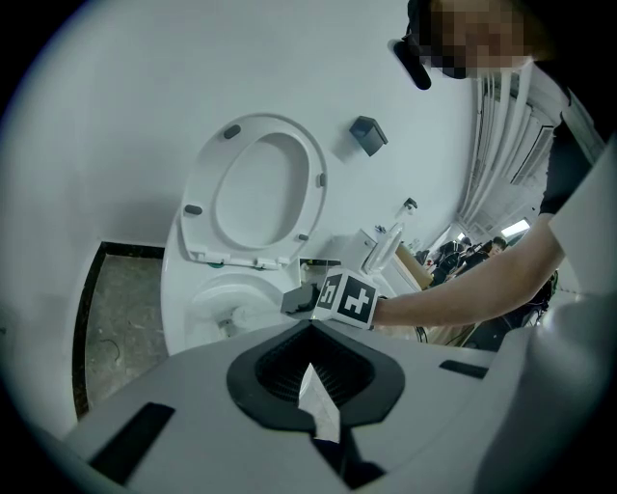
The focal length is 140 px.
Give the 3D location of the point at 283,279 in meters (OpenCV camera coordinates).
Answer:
(-0.083, 0.113, 0.503)

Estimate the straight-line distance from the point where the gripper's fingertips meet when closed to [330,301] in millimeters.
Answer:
79

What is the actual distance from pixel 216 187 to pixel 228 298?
1.126 ft

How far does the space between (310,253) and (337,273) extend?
103.7 cm

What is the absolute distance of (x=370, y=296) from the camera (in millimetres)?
188

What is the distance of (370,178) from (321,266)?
902mm

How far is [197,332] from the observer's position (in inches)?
11.97

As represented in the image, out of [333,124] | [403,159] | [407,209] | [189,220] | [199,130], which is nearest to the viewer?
[189,220]

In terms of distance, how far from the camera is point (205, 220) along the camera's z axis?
30.5cm

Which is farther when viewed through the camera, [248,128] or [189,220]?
[189,220]

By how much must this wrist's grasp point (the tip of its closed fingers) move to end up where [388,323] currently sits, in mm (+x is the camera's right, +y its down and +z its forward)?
(126, 73, 97)

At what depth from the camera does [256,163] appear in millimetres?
321

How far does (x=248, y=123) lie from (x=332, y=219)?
33.92 inches

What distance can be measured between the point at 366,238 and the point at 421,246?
2.413 metres

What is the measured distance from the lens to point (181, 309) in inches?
9.95

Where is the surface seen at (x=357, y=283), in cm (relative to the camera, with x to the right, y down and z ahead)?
(6.7, 4.8, 18.7)

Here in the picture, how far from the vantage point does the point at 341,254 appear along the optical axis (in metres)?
1.166

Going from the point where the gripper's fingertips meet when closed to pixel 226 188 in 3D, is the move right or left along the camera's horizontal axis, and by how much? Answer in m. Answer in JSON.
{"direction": "left", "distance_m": 0.200}

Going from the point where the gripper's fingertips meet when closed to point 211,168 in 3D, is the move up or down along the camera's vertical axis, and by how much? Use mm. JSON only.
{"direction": "up", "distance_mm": 222}

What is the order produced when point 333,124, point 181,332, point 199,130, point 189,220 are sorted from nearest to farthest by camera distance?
1. point 181,332
2. point 189,220
3. point 199,130
4. point 333,124

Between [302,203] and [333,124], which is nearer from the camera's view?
[302,203]

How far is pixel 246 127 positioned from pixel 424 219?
2675 mm

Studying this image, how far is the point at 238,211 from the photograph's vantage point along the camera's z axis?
0.357m

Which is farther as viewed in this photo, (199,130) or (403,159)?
(403,159)

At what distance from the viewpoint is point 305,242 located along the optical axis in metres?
0.493

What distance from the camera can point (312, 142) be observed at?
33.5 cm

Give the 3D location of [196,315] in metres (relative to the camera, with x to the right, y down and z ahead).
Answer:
(-0.307, 0.190, 0.324)
